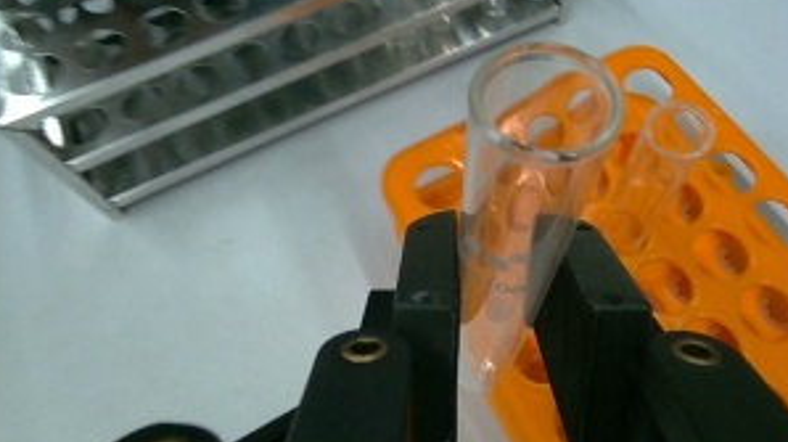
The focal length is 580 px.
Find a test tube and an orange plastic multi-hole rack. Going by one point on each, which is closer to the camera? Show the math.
Test tube: at (675, 141), depth ≈ 20.6 cm
Orange plastic multi-hole rack: at (752, 273), depth ≈ 18.0 cm
Compare the depths: 18.0 < 20.6
Answer: orange plastic multi-hole rack
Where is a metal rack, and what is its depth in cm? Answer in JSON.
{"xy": [194, 19], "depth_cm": 21.2}
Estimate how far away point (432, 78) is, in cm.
28.7
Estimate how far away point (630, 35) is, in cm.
29.3
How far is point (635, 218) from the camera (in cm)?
19.2
